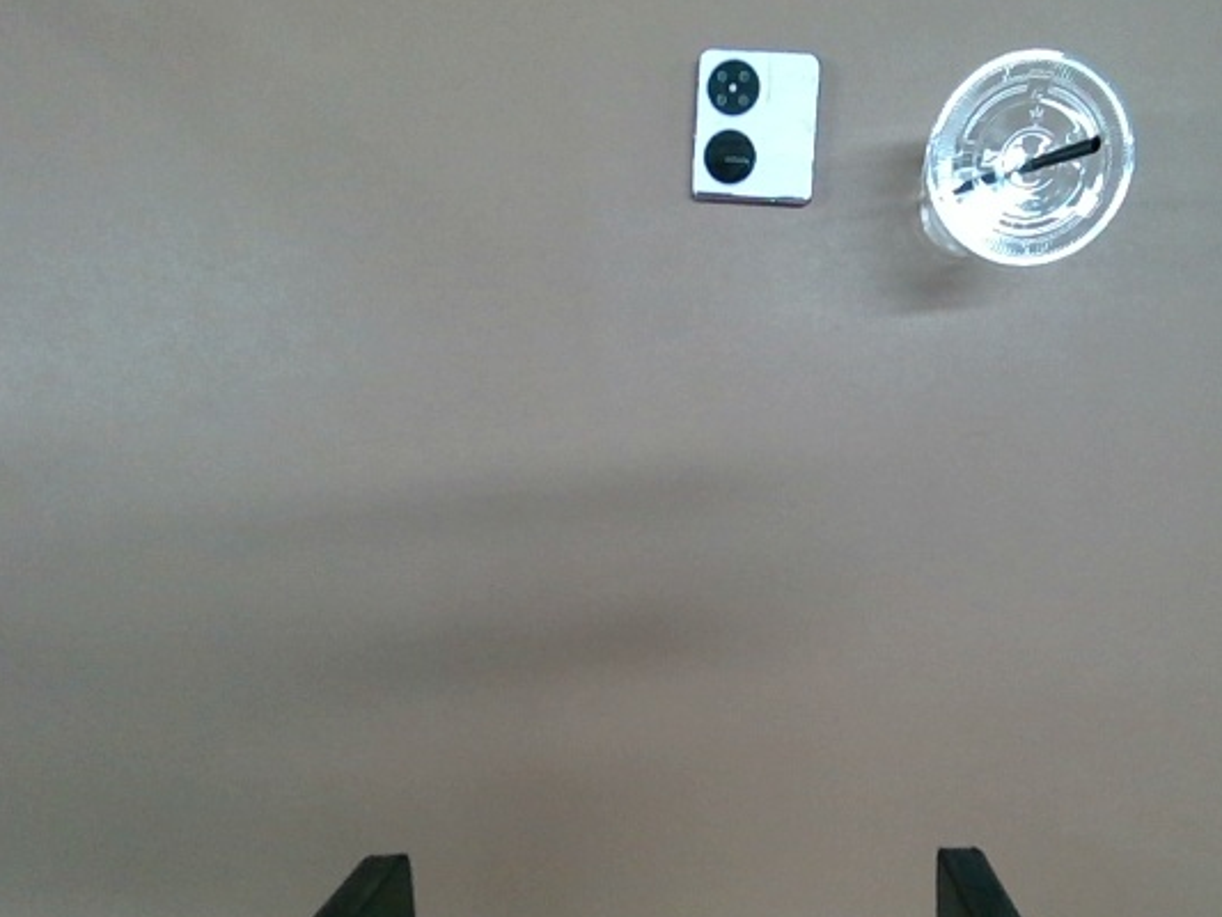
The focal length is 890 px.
To fit around the phone, the fingers should spread 0.074 meters.
